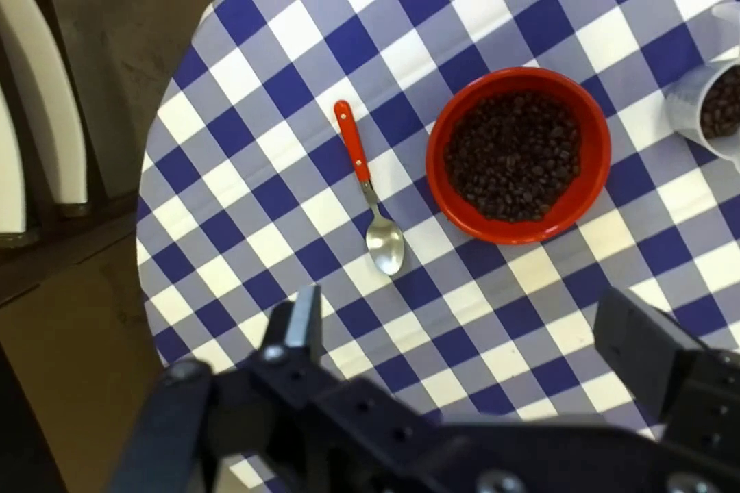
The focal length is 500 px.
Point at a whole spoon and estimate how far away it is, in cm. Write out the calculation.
Location: (362, 172)
Edges: (338, 100), (395, 272)
Apparent size = sqrt((395 - 338)^2 + (272 - 100)^2) = 181 px
Physical size: about 19.8 cm
Distance = focal length * physical size / apparent size = 500 * 19.8 / 181 = 54.7 cm
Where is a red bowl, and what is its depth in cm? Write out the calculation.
Location: (520, 234)
Edges: (426, 156), (610, 156)
Apparent size = 610 - 426 = 184 px
Physical size: about 16.2 cm
Distance = focal length * physical size / apparent size = 500 * 16.2 / 184 = 44.0 cm
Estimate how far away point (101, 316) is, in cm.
119.6
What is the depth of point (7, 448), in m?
0.919
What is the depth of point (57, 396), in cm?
104.5
